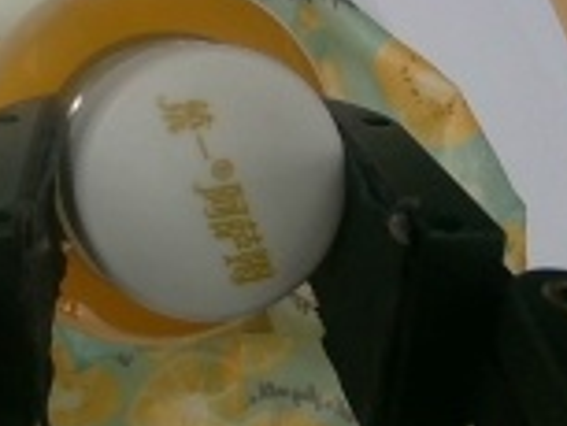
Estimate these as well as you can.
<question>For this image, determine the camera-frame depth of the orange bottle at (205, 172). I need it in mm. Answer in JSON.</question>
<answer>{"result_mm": 93}</answer>
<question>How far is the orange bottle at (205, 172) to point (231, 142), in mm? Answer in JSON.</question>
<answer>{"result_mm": 5}</answer>
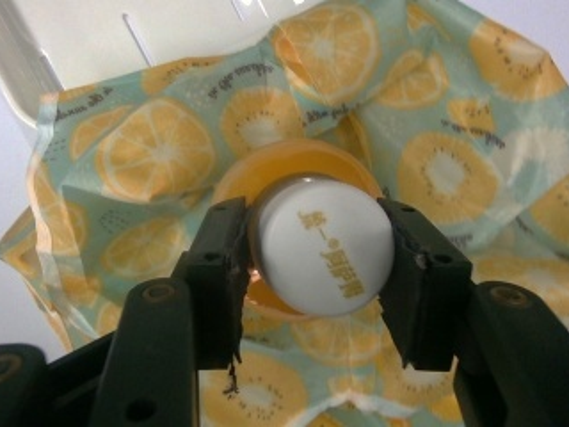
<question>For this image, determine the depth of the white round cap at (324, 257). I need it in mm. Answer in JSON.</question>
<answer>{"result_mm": 90}</answer>
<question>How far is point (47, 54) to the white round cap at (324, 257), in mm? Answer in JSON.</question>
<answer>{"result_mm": 227}</answer>
